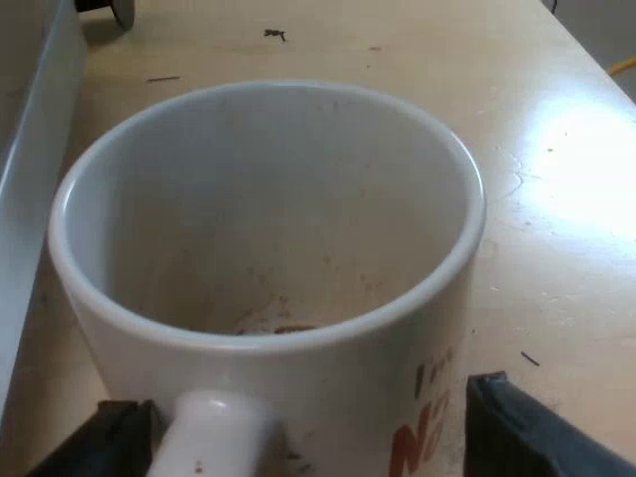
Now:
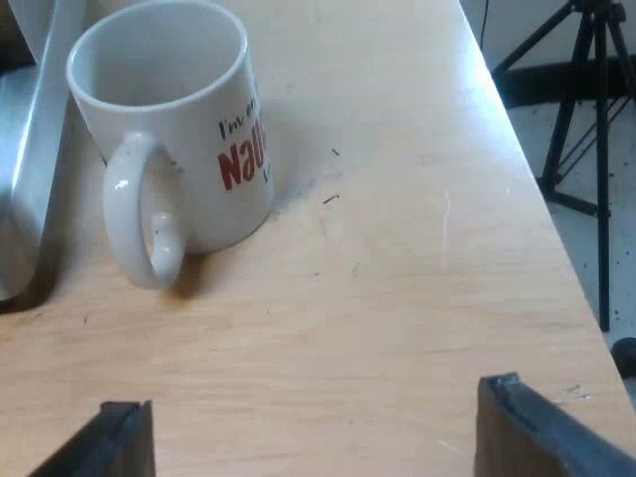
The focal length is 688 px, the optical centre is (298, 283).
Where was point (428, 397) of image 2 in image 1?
out of view
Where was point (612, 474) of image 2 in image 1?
on the gripper
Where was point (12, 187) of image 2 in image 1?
out of view
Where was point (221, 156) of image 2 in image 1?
[401, 431]
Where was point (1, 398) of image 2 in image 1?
out of view
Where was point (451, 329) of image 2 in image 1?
out of view
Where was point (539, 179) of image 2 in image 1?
hidden
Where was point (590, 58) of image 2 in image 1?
hidden
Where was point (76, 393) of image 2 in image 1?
out of view
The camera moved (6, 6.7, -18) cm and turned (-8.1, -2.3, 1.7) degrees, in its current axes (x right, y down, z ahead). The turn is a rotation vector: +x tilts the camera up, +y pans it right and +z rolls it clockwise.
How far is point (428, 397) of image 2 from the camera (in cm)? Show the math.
Same point in image 1: out of view, so can't triangulate
Depth by eye ≈ 29.8 cm
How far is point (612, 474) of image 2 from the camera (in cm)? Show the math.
Same point in image 1: it moves with the camera, so can't triangulate
Depth by eye ≈ 8.2 cm
